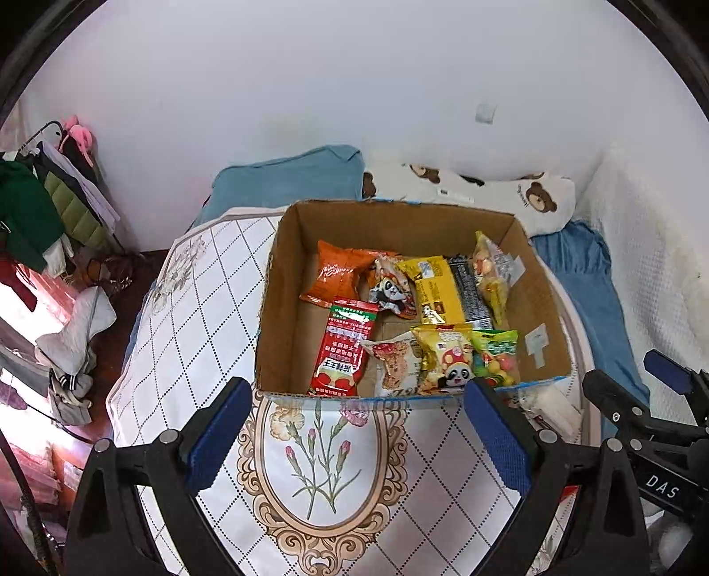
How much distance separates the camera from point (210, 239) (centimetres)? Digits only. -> 46.1
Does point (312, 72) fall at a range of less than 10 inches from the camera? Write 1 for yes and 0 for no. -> 0
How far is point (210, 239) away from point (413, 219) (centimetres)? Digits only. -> 37.2
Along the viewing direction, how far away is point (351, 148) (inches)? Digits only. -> 40.6
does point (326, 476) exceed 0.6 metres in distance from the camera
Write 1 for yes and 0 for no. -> 0
